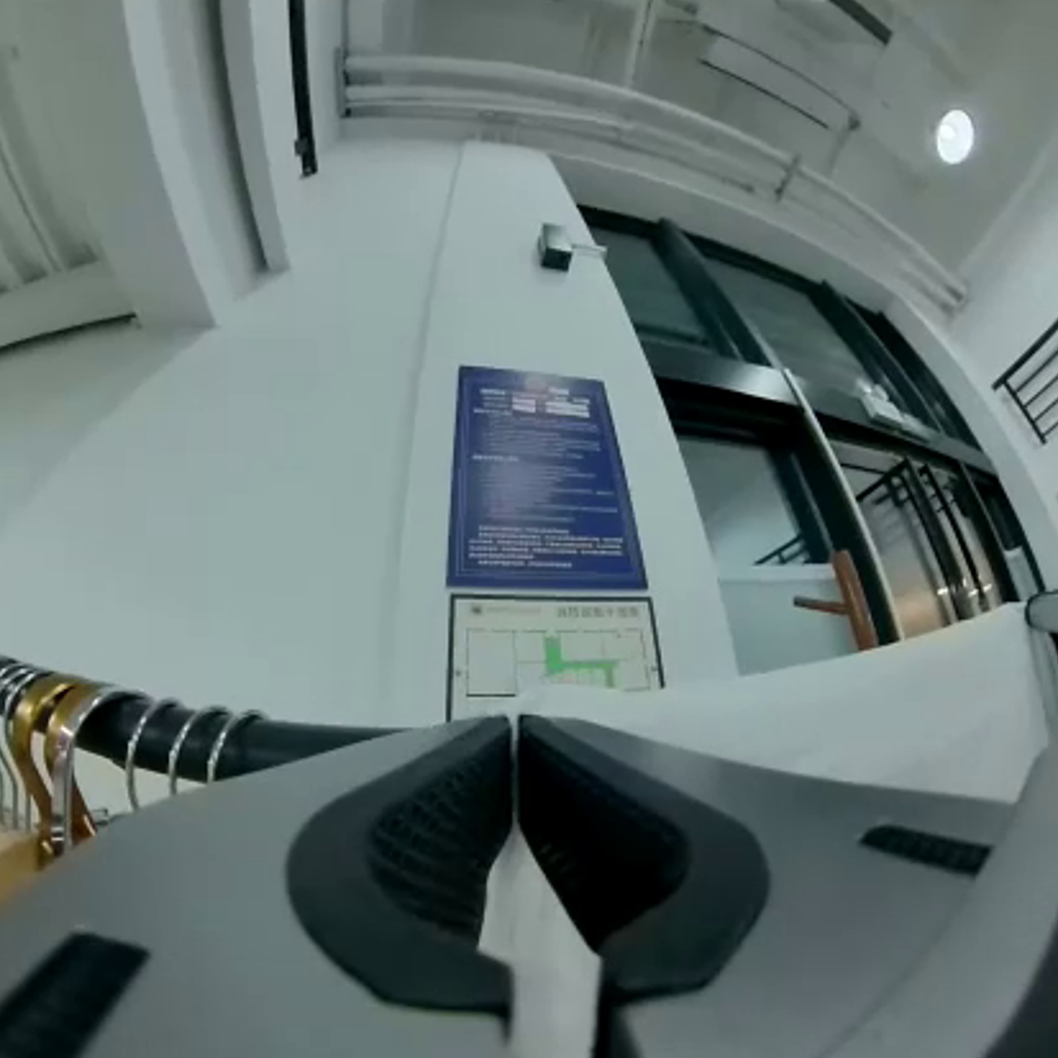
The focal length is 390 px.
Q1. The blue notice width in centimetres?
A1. 29.2

